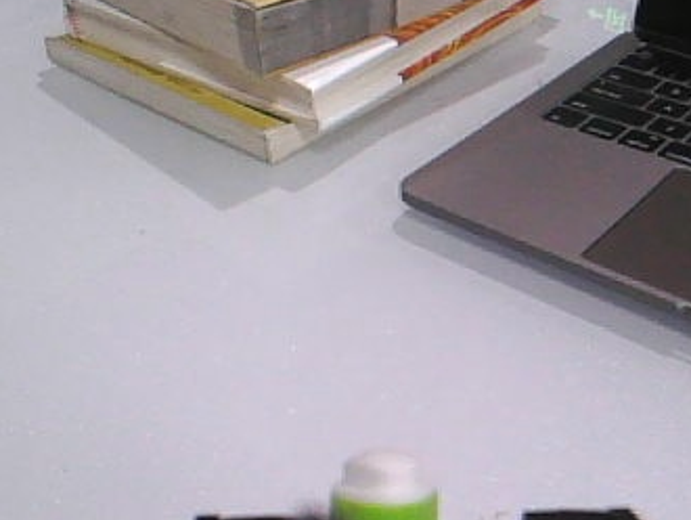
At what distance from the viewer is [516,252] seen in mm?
397

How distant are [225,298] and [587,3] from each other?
33.9 centimetres

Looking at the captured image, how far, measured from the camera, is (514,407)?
0.33 meters

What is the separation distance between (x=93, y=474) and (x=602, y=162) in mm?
249

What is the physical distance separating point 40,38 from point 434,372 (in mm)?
327

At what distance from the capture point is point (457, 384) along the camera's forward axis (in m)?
0.34

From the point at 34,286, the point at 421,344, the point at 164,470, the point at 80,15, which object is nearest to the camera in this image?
the point at 164,470

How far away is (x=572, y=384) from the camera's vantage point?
336 mm

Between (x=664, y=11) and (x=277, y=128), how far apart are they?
228 millimetres

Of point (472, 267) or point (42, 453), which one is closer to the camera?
point (42, 453)

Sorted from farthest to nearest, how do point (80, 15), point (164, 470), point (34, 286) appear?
point (80, 15) > point (34, 286) > point (164, 470)

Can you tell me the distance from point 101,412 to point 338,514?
0.756 feet

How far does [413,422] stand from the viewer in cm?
32.1

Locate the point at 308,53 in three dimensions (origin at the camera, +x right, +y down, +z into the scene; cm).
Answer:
(-1.5, -8.7, 44.5)

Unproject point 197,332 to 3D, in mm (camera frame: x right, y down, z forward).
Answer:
(-51, 25, 359)

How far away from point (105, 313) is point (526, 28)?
1.042 ft

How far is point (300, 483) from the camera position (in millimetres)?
301

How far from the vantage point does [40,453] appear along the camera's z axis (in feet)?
1.02

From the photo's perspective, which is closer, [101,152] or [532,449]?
[532,449]

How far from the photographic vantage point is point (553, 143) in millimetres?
451

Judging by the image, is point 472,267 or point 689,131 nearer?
point 472,267

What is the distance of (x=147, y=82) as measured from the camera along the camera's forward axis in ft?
1.59

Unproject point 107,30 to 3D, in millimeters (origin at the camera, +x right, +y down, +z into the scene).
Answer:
(-112, -108, 504)
